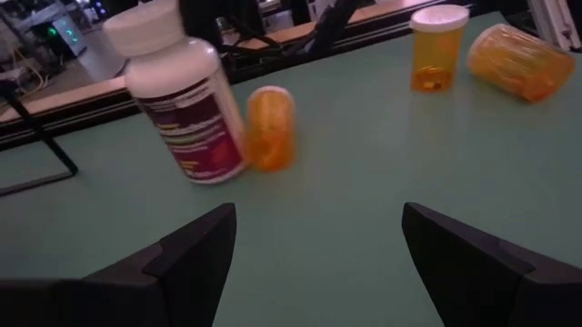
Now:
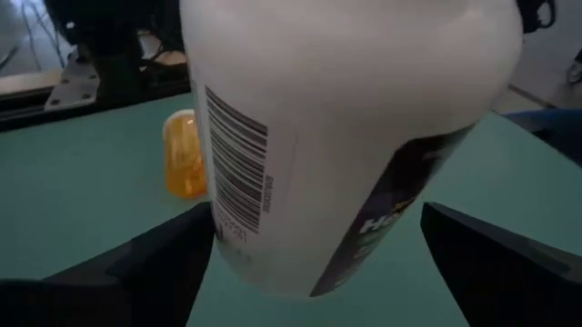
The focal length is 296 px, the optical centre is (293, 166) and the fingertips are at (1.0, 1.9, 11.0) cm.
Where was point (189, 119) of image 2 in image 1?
[278, 92]
